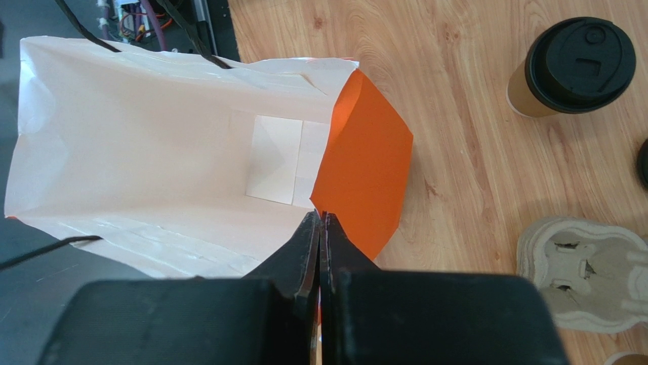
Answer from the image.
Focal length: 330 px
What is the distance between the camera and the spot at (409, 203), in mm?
Around 411 millimeters
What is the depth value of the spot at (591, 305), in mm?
Around 328 millimeters
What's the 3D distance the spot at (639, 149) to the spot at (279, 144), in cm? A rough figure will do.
Around 42 centimeters
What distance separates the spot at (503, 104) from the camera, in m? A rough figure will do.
Around 0.40 meters
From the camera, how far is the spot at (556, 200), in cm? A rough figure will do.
Around 39 centimeters
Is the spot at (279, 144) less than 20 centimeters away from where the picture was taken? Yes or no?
No
